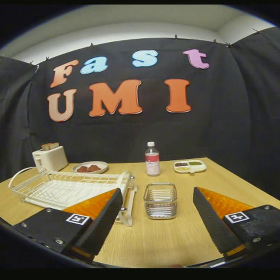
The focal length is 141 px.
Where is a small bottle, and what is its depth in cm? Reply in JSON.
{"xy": [152, 159], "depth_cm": 58.2}
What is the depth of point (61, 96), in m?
0.830
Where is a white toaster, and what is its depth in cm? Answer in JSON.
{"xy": [50, 157], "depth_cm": 58.2}
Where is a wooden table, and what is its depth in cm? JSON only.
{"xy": [153, 239], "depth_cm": 23.7}
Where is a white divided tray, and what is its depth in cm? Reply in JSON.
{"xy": [190, 166], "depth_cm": 66.0}
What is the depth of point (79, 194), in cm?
41.3
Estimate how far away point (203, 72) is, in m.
0.805
